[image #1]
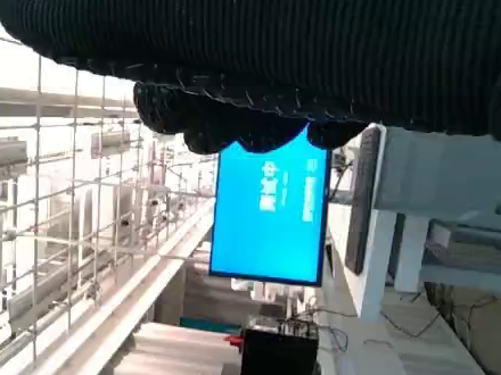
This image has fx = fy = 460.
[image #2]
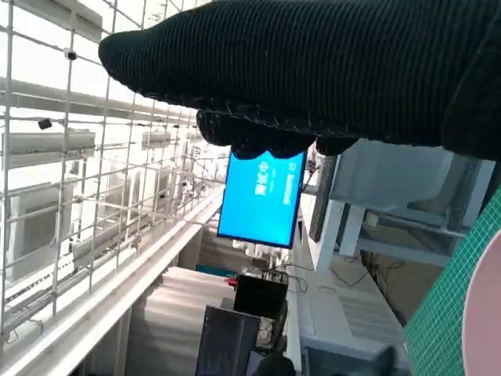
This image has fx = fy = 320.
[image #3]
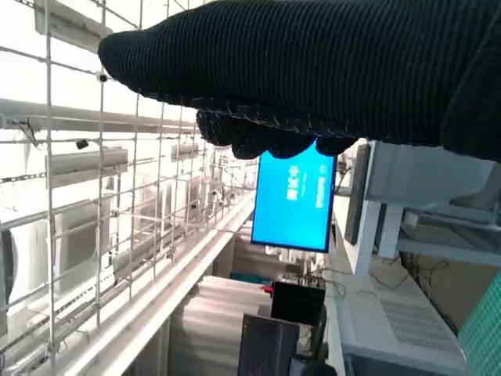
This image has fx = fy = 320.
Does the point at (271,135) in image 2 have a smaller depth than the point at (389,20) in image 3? No.
